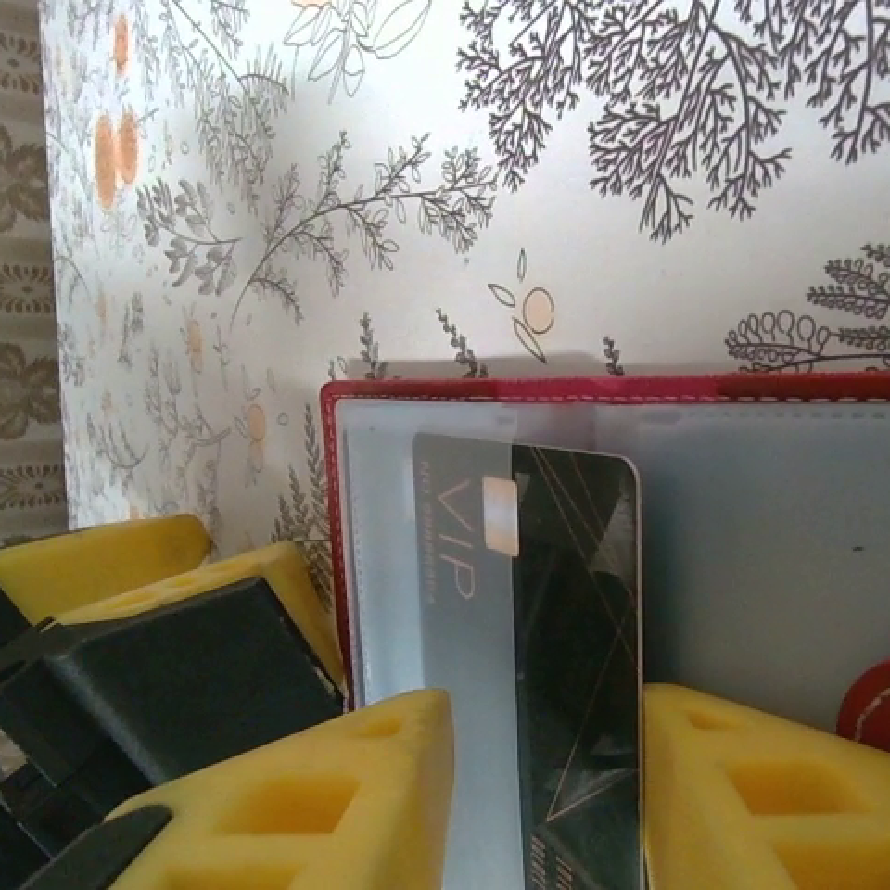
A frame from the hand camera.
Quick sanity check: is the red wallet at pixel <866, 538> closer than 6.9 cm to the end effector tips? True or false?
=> true
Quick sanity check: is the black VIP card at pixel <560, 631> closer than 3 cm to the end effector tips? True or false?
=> true
